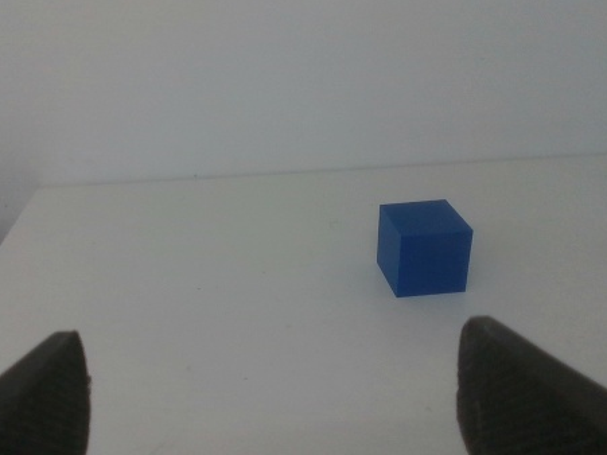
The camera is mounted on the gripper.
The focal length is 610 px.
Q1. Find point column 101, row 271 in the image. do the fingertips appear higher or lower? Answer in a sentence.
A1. In the image, the fingertips appear lower than point column 101, row 271.

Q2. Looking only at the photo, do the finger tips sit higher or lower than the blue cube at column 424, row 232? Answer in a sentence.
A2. In the photo, the finger tips appear lower than the blue cube at column 424, row 232.

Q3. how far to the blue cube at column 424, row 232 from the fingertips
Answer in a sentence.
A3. It measures 32.4 cm.

